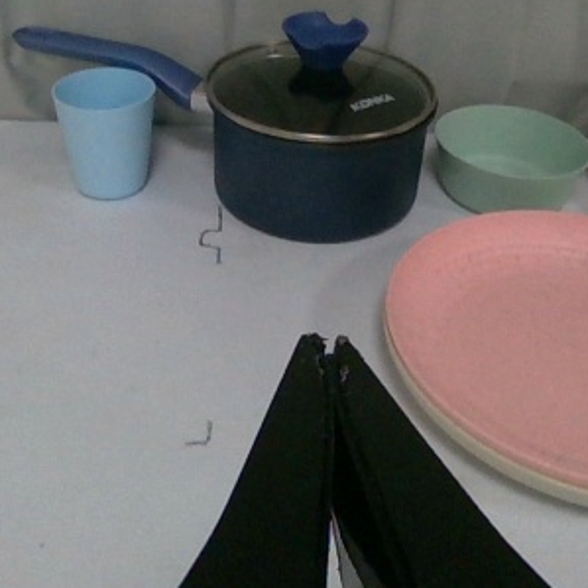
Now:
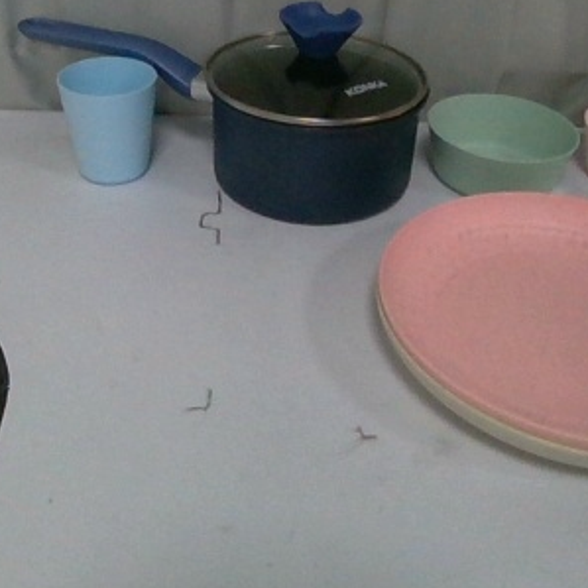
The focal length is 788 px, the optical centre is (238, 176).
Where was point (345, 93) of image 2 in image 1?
[350, 108]
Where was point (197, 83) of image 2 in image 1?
[197, 95]
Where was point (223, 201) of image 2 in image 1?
[224, 218]
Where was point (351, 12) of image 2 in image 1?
[356, 23]
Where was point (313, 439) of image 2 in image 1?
hidden
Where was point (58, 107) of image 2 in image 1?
[54, 118]
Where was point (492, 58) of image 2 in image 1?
[501, 68]
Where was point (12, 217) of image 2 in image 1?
[6, 234]
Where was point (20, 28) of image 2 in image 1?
[15, 37]
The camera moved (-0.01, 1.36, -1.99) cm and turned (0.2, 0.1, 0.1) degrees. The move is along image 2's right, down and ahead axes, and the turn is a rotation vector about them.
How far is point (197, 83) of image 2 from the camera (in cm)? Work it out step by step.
Match in image 1: (197, 95)
Lens distortion: small
Corrected for the turn = (197, 95) rotated by (-0.2, -0.1, -0.1) degrees = (195, 98)
Disparity in y = 98 - 83 = 15 px
Pixels from centre = 98 - 176 = -78 px
Depth = (focal length × move down - pixels from centre × move ahead) / disparity = (788 × 1.36 - (-78) × (-1.99)) / 15 = (1071.68 - 155.22) / 15 = 916.46 / 15 = 61.1 cm
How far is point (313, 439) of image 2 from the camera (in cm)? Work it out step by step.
Match in image 1: hidden, so can't triangulate
Estimated depth ≈ 41.0 cm
